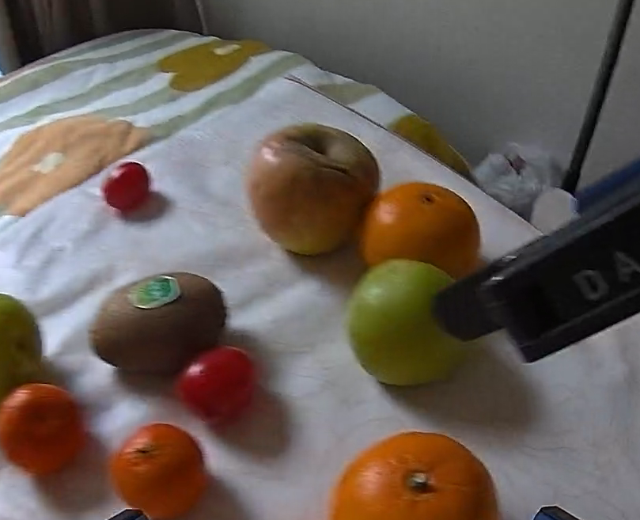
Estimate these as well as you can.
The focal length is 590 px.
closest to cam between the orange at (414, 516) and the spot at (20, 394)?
the orange at (414, 516)
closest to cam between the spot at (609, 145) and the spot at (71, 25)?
the spot at (609, 145)
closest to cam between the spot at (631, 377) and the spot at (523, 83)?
the spot at (631, 377)
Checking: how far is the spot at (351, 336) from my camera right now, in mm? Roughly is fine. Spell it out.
two hundred forty-two millimetres
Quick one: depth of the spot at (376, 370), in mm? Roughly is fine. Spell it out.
two hundred thirty-eight millimetres
